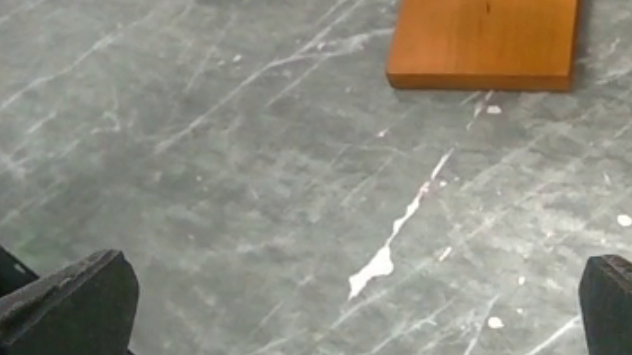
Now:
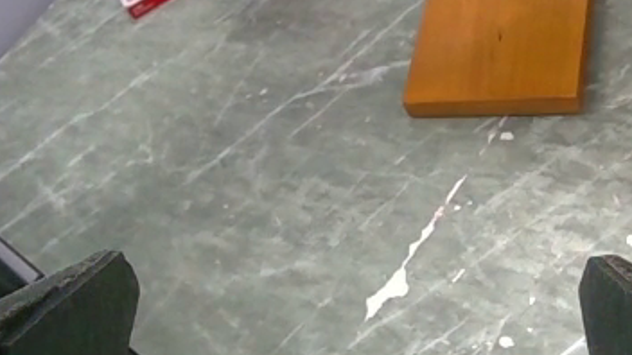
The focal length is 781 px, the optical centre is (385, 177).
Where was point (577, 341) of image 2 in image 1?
[567, 323]
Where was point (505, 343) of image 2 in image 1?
[494, 324]
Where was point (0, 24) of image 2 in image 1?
out of view
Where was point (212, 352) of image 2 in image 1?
[188, 331]
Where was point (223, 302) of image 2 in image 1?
[198, 279]
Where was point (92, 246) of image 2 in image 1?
[60, 222]
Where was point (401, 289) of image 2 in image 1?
[385, 267]
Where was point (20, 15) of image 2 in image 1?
out of view
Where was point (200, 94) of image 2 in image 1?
[169, 59]
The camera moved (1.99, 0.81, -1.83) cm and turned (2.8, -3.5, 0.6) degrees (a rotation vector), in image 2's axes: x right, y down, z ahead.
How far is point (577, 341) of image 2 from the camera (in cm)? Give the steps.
In image 1: (567, 323)
Lens distortion: small
Corrected for the turn = (567, 323) rotated by (-2.8, 3.5, -0.6) degrees = (622, 363)
Shift in x = 622 - 577 = 45 px
Pixels from centre = 622 - 385 = 237 px
Depth = (focal length * move right - pixels from centre * move ahead) / shift = (781 * 1.99 - 237 * (-1.83)) / 45 = (1554.19 - (-433.71)) / 45 = 1987.9 / 45 = 44.2 cm
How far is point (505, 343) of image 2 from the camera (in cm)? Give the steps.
In image 1: (494, 324)
Lens distortion: small
Corrected for the turn = (494, 324) rotated by (-2.8, 3.5, -0.6) degrees = (546, 364)
Shift in x = 546 - 505 = 41 px
Pixels from centre = 546 - 385 = 161 px
Depth = (focal length * move right - pixels from centre * move ahead) / shift = (781 * 1.99 - 161 * (-1.83)) / 41 = (1554.19 - (-294.63)) / 41 = 1848.82 / 41 = 45.1 cm
